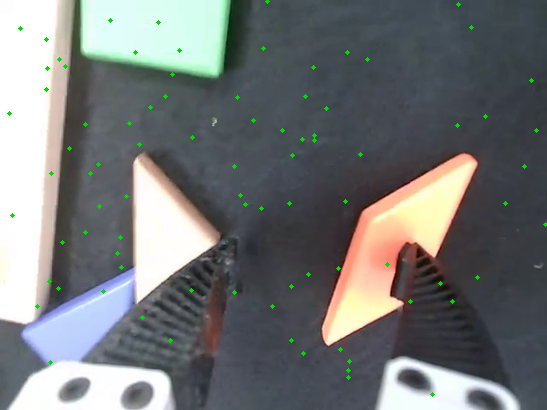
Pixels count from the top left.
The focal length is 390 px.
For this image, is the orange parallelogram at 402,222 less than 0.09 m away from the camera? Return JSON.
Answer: {"answer": false}
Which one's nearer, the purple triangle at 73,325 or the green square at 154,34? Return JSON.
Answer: {"answer": "green square"}
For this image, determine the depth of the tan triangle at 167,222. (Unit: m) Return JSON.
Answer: {"answer_m": 0.117}
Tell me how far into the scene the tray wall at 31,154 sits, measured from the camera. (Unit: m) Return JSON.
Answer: {"answer_m": 0.111}
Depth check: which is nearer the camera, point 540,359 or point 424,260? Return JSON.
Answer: {"answer": "point 424,260"}
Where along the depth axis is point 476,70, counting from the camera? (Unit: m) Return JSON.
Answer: {"answer_m": 0.110}
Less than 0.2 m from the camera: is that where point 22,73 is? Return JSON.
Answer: {"answer": true}
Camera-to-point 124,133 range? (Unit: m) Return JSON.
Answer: {"answer_m": 0.118}
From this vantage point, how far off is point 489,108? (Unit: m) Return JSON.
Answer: {"answer_m": 0.114}
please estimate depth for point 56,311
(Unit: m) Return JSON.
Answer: {"answer_m": 0.133}
